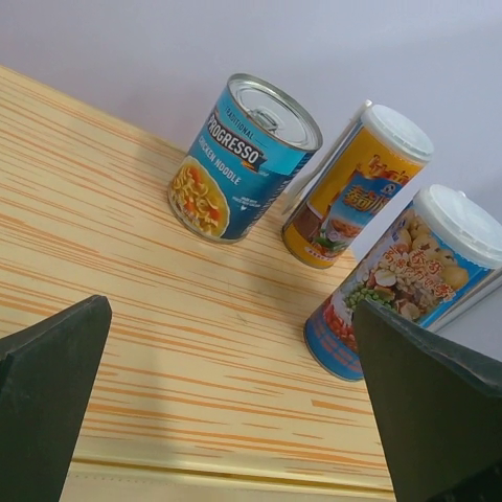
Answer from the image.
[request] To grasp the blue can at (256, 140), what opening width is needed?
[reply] 7.7 cm
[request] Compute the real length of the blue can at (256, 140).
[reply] 13.3 cm
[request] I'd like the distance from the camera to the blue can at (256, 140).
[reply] 27.7 cm
